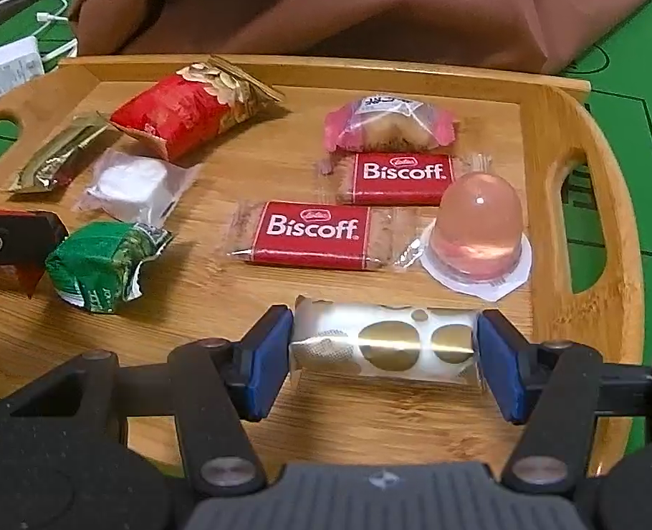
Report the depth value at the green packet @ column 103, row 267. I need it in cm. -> ~19.1 cm
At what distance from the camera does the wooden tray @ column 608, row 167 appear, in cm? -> ~19.5 cm
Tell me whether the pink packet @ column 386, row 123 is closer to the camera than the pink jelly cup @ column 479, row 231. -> No
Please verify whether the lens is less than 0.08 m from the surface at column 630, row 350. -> No
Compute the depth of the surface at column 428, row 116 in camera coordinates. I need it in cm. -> ~25.0 cm
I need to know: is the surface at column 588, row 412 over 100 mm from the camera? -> No
